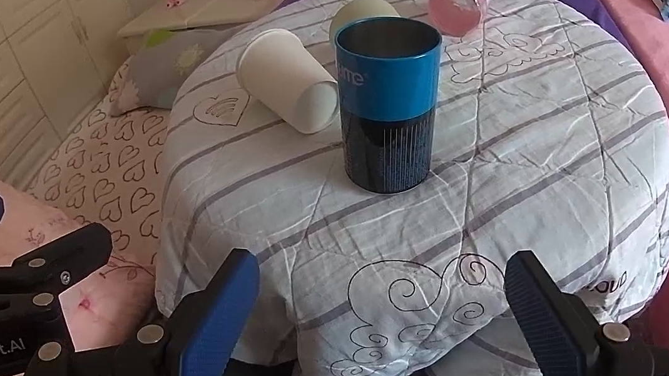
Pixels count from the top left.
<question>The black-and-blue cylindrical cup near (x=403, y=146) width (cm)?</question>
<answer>6</answer>
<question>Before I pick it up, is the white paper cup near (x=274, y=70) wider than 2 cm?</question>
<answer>yep</answer>
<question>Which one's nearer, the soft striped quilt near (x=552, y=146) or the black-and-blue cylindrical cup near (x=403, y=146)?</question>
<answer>black-and-blue cylindrical cup</answer>
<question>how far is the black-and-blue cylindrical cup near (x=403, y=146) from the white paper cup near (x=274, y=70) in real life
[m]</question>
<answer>0.15</answer>
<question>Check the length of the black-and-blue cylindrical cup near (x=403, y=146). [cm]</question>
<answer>12</answer>
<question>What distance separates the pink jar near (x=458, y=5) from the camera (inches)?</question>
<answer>17</answer>
